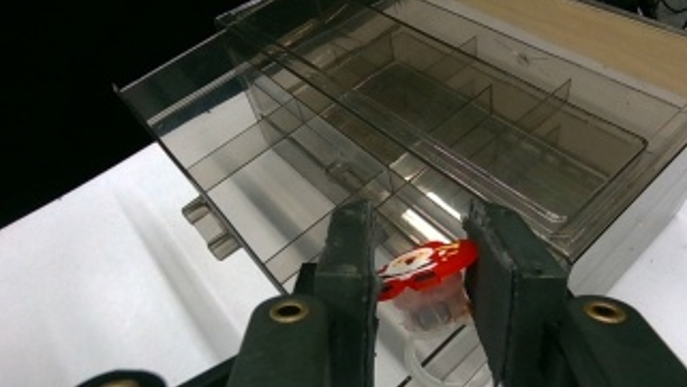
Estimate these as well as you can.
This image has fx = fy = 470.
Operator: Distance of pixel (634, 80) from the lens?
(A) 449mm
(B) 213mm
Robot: B
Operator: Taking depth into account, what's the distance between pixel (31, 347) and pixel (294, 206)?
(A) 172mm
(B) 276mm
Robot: A
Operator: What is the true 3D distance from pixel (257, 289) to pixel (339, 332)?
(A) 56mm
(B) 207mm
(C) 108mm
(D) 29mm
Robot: B
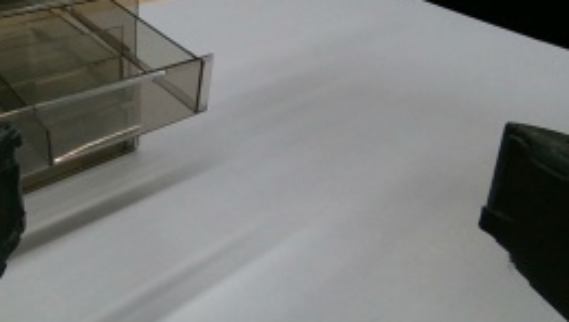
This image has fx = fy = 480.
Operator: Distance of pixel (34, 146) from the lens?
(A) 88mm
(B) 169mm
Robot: B
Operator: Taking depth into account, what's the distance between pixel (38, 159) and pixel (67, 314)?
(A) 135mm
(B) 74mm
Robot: B
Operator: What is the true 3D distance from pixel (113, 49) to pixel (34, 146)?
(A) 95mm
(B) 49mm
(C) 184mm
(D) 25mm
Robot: A
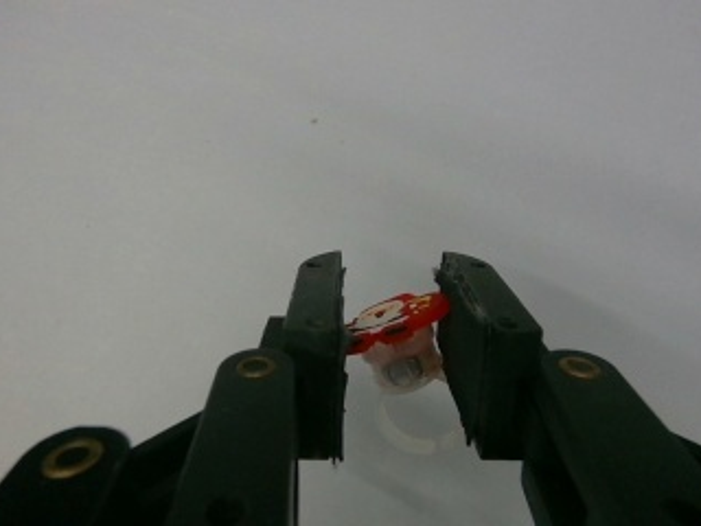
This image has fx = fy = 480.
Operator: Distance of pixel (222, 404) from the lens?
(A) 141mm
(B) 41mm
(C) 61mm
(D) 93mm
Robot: C
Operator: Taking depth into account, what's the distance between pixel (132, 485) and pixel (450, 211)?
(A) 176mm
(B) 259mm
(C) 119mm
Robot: C
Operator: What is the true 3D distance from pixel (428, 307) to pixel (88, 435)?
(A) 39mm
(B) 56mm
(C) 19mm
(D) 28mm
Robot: B
